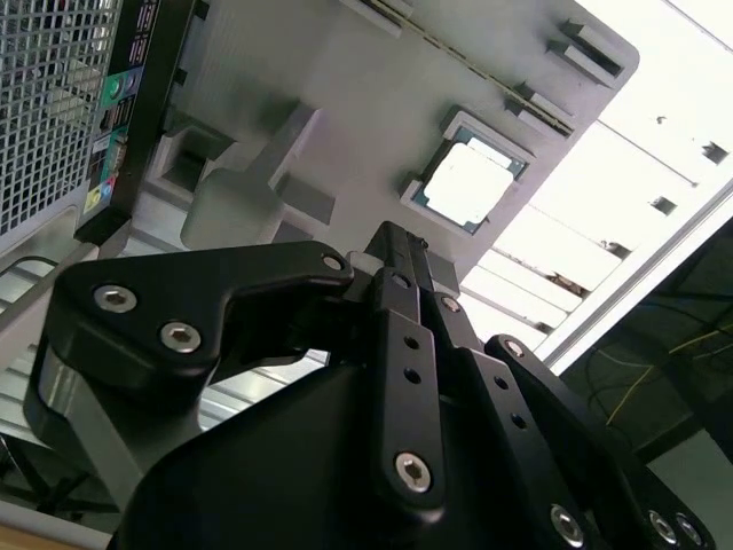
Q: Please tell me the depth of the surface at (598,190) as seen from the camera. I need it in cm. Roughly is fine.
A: 29
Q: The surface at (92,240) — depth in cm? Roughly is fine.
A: 27
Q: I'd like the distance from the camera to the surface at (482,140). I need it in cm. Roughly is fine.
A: 26
